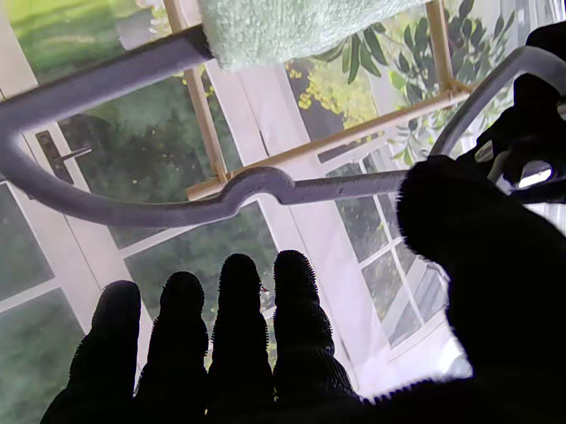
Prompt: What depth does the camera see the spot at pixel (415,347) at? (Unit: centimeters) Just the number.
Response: 67.2

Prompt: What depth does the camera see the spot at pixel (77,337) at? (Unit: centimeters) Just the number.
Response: 42.1

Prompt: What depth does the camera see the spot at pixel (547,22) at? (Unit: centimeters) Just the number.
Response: 75.6

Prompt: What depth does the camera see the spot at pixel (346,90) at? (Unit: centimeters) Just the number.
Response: 58.4

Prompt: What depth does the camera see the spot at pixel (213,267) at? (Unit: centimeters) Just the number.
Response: 49.0

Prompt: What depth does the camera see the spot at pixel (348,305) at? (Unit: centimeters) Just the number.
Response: 59.3

